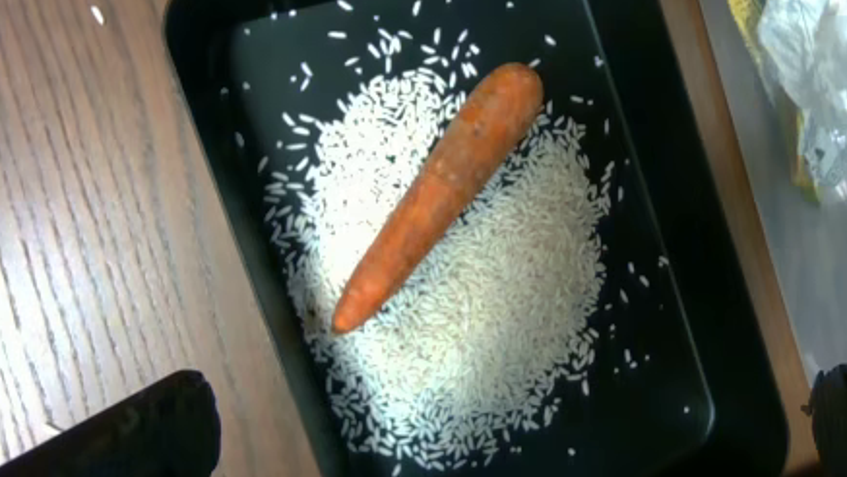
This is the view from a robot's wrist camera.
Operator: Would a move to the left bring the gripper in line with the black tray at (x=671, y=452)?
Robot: no
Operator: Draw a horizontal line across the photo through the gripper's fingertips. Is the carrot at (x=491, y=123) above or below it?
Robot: above
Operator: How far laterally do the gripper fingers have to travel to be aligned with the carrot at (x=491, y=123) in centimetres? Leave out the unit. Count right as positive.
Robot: -0.7
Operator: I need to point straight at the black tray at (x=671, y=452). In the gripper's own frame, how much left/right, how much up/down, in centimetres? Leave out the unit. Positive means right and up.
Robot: 7.8, -17.9
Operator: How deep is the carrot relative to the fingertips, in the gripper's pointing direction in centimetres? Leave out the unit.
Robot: 16.5
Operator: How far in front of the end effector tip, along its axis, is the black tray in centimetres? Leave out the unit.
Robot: 14.3
